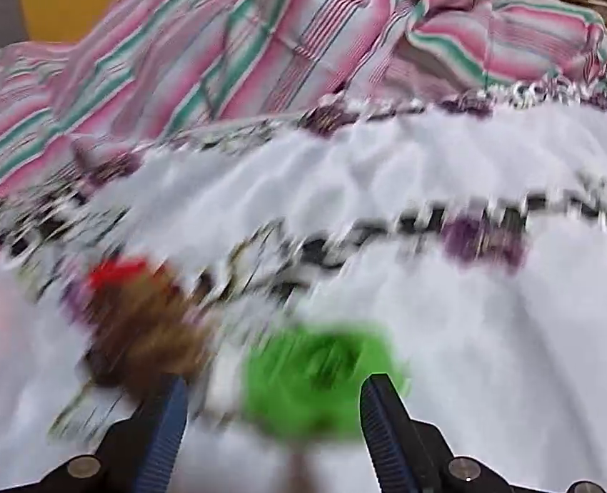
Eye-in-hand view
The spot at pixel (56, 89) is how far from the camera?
Approximately 21.9 in
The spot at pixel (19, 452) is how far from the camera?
Approximately 6.5 in
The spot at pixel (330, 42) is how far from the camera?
Approximately 17.1 in
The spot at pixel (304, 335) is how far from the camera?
Approximately 6.8 in
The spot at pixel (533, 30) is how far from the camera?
Approximately 16.0 in
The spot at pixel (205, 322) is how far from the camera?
Approximately 8.9 in
